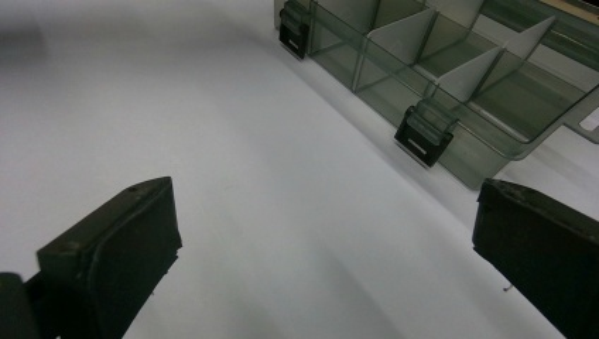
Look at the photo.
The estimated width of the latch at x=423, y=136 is 1.0 inches.
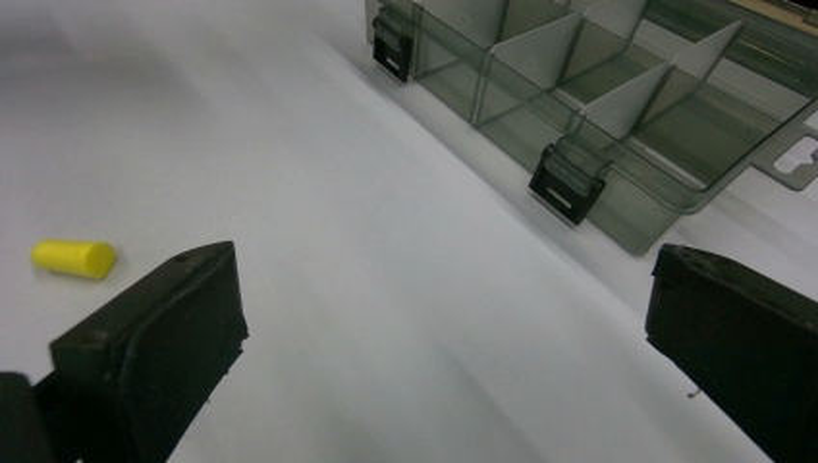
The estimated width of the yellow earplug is 0.4 inches.
